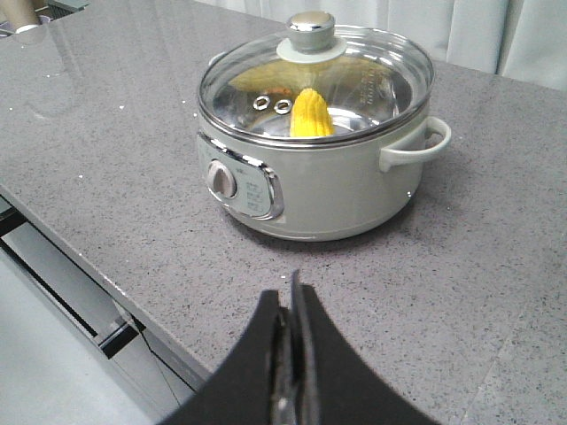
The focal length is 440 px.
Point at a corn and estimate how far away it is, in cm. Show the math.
Pixel: (312, 121)
Endpoints: (291, 112), (328, 112)
Size in pixels = 328 - 291 = 37 px
Physical size: about 4.2 cm
Depth = focal length * physical size / size in pixels = 440 * 4.2 / 37 = 49.9 cm
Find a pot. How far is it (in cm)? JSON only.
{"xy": [328, 183], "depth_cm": 38.6}
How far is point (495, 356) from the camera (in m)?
0.359
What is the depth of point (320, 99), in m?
0.513
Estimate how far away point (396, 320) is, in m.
0.390
